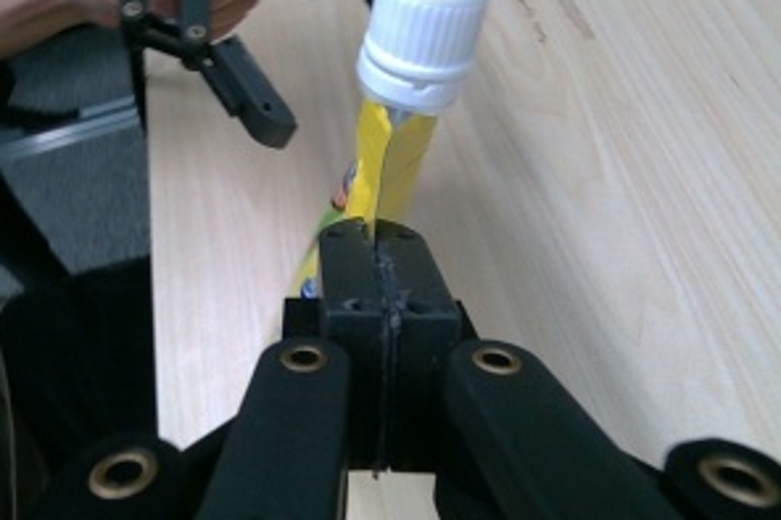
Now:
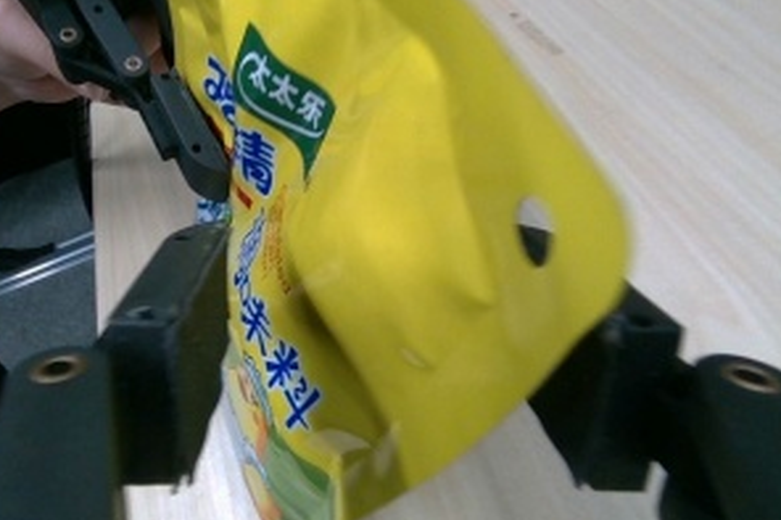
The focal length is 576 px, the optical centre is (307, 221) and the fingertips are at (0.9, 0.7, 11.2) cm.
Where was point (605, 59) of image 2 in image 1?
[631, 51]
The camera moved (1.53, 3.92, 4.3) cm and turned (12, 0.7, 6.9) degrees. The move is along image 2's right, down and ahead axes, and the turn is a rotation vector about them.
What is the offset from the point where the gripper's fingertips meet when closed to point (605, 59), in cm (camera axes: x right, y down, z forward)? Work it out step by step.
Match in image 1: (631, 51)
Lens distortion: small
With the camera's turn undone = (631, 51) rotated by (-12, -0.7, -6.9) degrees = (593, 142)
Parallax in y = 142 - 59 = 83 px
Pixels from centre = 142 - 221 = -79 px
Depth = (focal length * move down - pixels from centre * move ahead) / parallax = (576 * 3.92 - (-79) * 4.3) / 83 = (2257.92 - (-339.7)) / 83 = 2597.62 / 83 = 31.3 cm
Right of the camera = (x - centre x) * depth / focal length = (605 - 307) * 31.3 / 576 = 16.2 cm
Down from the camera = (y - centre y) * depth / focal length = (59 - 221) * 31.3 / 576 = -8.8 cm
Offset = (right, down, depth) - fingertips = (16.2, -8.8, 31.3) - (0.9, 0.7, 11.2) = (15.3, -9.5, 20.1) cm
Would closing now pinch that exact spot? no
